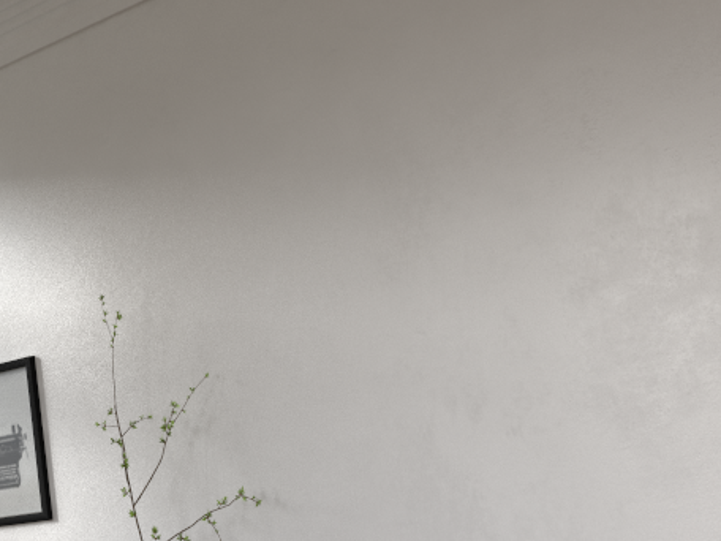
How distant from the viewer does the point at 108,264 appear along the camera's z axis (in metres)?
6.56

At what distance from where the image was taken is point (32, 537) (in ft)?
22.4

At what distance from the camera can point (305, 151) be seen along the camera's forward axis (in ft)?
19.2

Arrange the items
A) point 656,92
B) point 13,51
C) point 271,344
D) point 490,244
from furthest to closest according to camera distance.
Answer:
point 13,51 > point 271,344 > point 490,244 > point 656,92

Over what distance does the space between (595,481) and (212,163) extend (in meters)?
2.26

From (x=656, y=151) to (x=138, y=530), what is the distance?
9.72 feet

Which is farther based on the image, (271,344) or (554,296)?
(271,344)

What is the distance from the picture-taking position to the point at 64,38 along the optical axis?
680cm

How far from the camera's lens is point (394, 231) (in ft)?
18.3

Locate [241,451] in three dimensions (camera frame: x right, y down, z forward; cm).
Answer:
(-52, 78, 601)

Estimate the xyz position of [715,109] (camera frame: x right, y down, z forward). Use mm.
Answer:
(1174, -524, 4811)

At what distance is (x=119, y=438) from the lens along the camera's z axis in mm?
5930

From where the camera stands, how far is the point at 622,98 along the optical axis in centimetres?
502

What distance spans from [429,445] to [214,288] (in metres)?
1.30

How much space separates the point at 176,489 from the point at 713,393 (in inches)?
101

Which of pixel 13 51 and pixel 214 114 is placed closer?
pixel 214 114

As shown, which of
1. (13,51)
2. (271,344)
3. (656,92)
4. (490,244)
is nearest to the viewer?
(656,92)

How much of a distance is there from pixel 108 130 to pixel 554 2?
234cm

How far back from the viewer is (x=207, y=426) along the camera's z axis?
6.13m

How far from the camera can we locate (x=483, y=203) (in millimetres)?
5334

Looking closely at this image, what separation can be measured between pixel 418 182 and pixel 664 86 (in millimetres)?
1041

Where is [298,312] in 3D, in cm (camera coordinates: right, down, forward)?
(-26, 18, 585)
